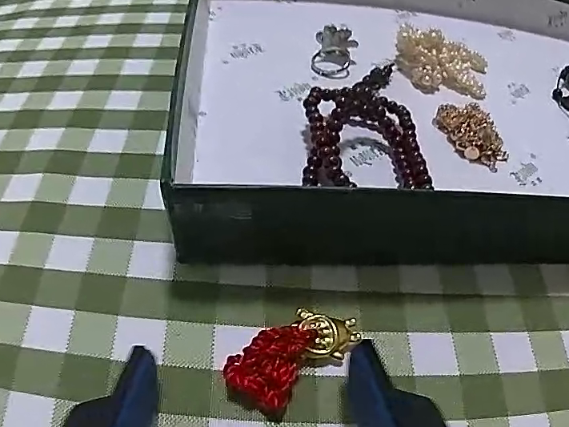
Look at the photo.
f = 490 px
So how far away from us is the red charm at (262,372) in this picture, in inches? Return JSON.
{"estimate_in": 4.8}
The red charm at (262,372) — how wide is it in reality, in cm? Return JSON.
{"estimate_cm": 1.6}
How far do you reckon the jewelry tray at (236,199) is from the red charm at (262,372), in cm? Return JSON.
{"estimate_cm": 4.5}
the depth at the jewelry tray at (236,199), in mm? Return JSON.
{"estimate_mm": 129}
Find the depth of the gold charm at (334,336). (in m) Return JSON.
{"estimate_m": 0.134}
